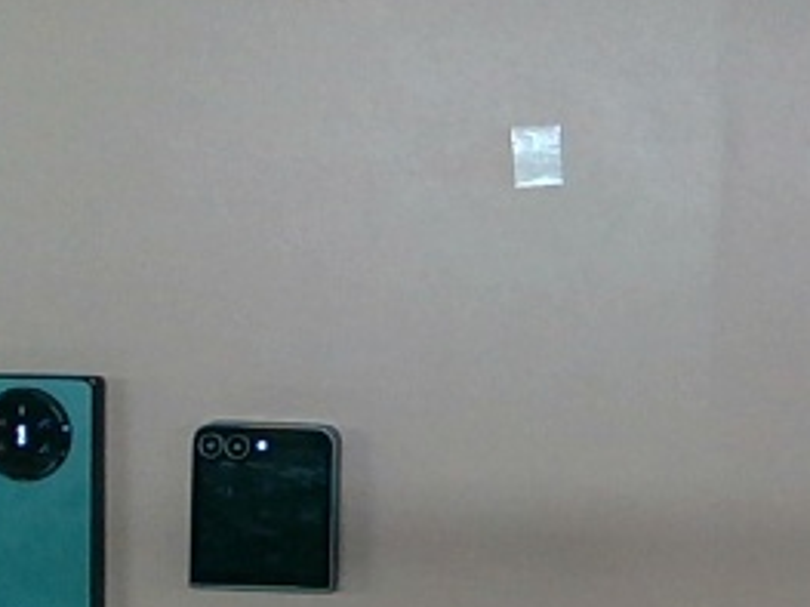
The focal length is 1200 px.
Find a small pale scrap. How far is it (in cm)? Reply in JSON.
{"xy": [537, 146], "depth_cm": 60.0}
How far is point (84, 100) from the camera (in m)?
0.60
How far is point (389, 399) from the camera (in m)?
0.61
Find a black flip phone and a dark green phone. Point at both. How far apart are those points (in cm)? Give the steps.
Black flip phone: pixel (263, 479), depth: about 60.3 cm
Dark green phone: pixel (32, 426), depth: about 59.8 cm
Gap in the image plane: about 11.9 cm
Depth gap = 60.3 - 59.8 = 0.5 cm
Total distance = sqrt(gap in the image plane^2 + depth gap^2) = sqrt(11.9^2 + 0.5^2) = 11.9 cm
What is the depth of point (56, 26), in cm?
59.9
